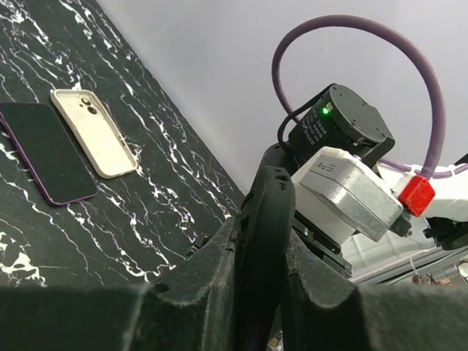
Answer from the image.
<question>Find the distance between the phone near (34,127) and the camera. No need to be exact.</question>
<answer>It's roughly 42cm from the lens.</answer>
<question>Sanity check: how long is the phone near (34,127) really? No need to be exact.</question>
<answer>Somewhere around 15cm.</answer>
